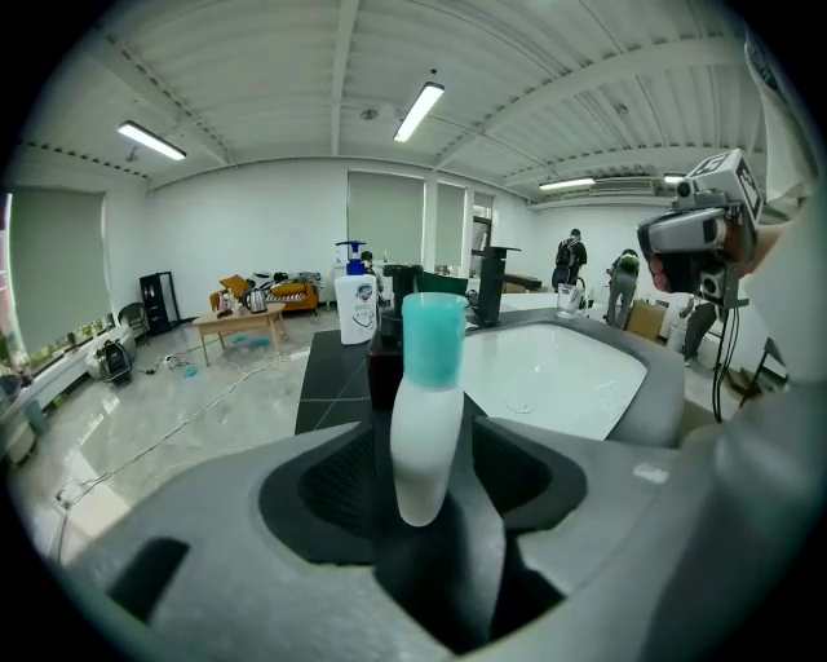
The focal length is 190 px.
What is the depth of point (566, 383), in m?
0.26
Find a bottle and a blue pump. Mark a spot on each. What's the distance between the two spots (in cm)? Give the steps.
Bottle: at (354, 288), depth ≈ 30.0 cm
Blue pump: at (354, 263), depth ≈ 30.5 cm
Offset in the image plane ≈ 4.5 cm
Depth offset = 30.5 - 30.0 = 0.5 cm
Straight-line distance = sqrt(offset in the image plane^2 + depth offset^2) = sqrt(4.5^2 + 0.5^2) = 4.5 cm
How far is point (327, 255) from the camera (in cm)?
331.7
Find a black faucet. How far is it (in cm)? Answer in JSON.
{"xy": [492, 272], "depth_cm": 43.2}
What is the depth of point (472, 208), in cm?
417.1
